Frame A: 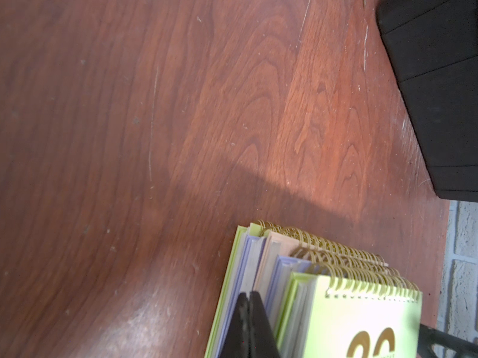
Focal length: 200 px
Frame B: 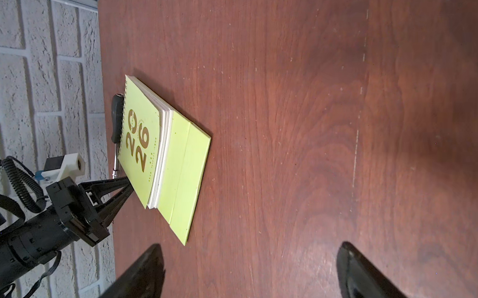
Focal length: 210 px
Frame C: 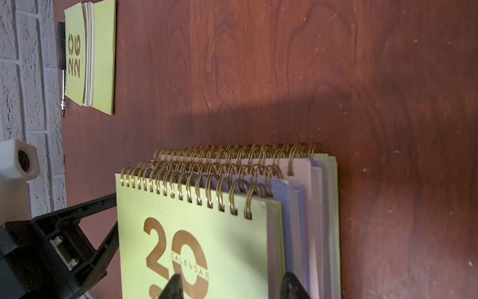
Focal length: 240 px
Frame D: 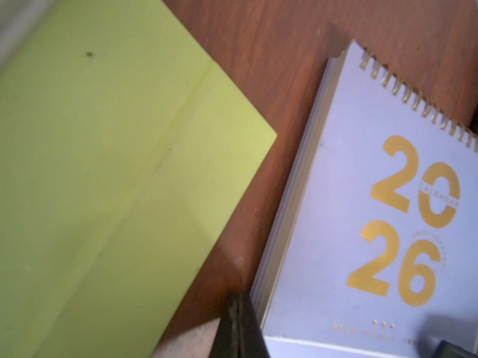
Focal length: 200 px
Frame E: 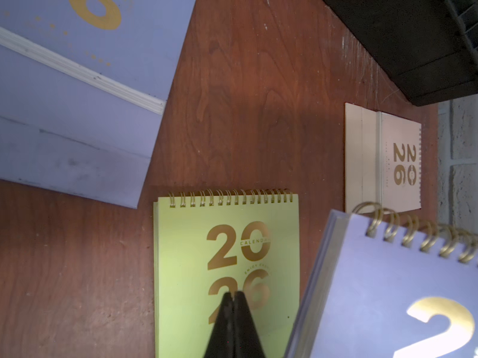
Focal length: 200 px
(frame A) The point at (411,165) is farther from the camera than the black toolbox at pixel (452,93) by 3.0 inches.
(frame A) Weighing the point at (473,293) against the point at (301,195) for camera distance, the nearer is the point at (301,195).
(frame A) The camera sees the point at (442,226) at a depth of 17.0 inches.
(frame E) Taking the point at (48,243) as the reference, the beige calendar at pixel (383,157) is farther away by 8.3 inches.
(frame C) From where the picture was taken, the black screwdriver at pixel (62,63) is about 18.9 inches away.
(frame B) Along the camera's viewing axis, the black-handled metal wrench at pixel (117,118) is 15.2 inches out.
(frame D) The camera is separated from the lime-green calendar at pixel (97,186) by 2.5 inches.
